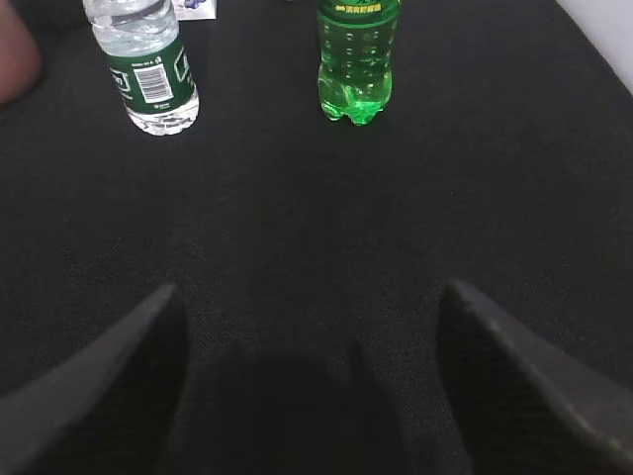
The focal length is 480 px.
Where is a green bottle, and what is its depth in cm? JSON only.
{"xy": [358, 58], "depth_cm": 37.0}
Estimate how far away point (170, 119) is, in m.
0.382
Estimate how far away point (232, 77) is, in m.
0.458
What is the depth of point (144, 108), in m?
0.362
